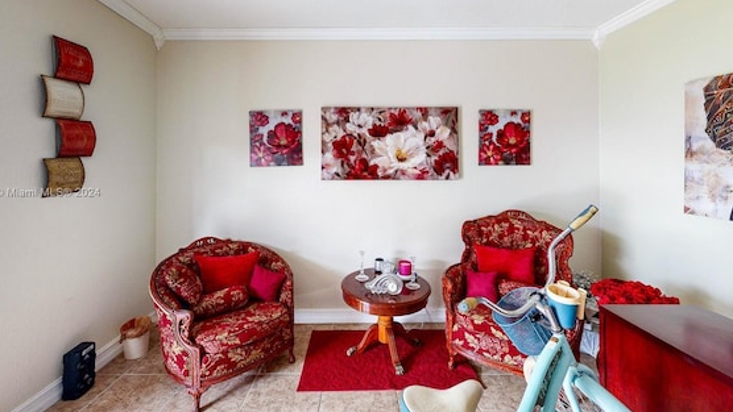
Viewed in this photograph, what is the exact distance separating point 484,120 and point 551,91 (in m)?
0.74

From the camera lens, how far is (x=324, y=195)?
10.0ft

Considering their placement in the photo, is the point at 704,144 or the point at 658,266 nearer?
the point at 704,144

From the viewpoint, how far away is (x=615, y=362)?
4.64 feet

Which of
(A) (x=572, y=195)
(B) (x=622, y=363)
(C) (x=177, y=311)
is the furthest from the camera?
(A) (x=572, y=195)

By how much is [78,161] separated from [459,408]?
2.77m

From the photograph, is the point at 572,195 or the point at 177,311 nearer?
the point at 177,311

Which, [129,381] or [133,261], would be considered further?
[133,261]

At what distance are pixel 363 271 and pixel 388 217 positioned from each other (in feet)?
2.01

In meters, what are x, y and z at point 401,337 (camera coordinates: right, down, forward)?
(0.30, 1.16, 2.81)

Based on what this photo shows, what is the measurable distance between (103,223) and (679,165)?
14.7 ft

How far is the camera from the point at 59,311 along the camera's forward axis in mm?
2036

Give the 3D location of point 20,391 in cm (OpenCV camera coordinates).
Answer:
(-211, 112, 182)

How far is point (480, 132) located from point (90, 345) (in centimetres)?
366

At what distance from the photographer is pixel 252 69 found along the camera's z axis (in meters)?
2.92

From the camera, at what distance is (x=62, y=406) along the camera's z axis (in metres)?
2.00

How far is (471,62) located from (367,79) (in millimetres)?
1046

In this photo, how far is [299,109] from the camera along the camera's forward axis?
2.97m

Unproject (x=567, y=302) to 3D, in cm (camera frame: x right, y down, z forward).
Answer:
(65, 31, 105)

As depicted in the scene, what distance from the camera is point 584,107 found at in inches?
123

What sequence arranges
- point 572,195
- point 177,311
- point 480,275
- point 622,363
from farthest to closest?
point 572,195 > point 480,275 > point 177,311 > point 622,363

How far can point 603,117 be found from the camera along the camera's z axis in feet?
10.2

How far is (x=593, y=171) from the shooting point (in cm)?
317
